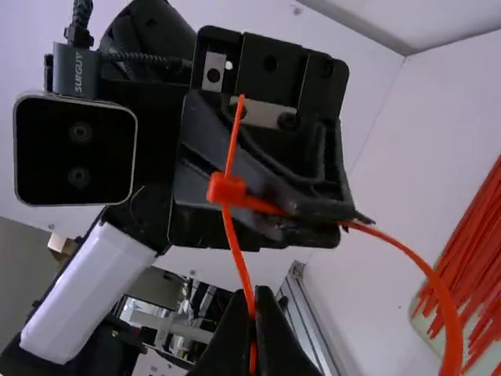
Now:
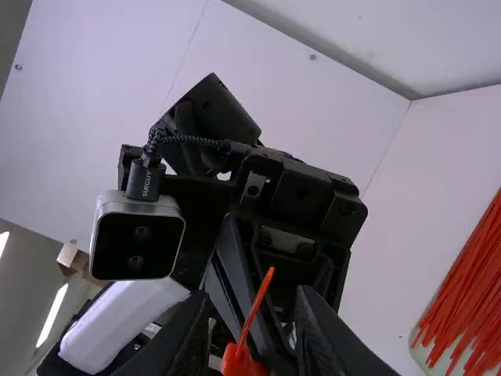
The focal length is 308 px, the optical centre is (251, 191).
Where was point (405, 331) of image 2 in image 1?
[405, 302]
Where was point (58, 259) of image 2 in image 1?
[49, 245]
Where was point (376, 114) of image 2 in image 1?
[367, 73]
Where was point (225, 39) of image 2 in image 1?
out of view
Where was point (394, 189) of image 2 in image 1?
[389, 153]
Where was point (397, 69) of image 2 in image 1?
[389, 20]
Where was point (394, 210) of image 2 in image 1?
[389, 175]
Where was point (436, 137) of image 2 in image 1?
[433, 93]
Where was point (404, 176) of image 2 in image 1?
[399, 138]
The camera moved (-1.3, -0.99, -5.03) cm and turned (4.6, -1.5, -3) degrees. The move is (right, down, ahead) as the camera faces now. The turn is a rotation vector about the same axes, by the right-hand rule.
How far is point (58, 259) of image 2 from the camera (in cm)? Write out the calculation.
Same point in image 1: (49, 245)
Lens distortion: small
With the camera's turn undone = (49, 245) rotated by (-4.6, 1.5, 3) degrees = (54, 259)
Parallax in x = 54 - 58 = -4 px, too small to triangulate
Estimated depth ≈ 274.0 cm
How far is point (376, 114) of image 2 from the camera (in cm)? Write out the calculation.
Same point in image 1: (367, 73)
Lens distortion: small
With the camera's turn undone = (367, 73) rotated by (-4.6, 1.5, 3) degrees = (378, 106)
Parallax in y = 106 - 114 = -8 px, too small to triangulate
Estimated depth ≈ 83.6 cm
